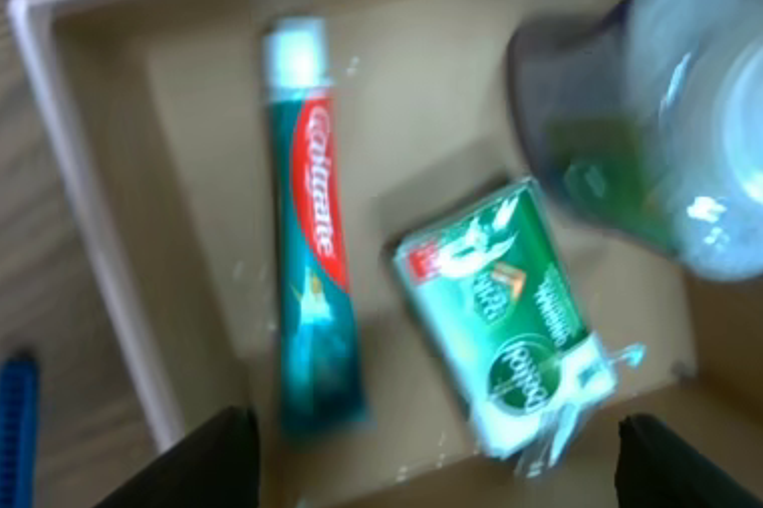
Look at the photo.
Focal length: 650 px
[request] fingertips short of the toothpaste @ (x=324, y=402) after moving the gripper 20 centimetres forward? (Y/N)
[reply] N
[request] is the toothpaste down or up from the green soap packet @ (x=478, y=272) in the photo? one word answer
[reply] down
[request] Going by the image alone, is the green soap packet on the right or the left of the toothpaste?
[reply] right
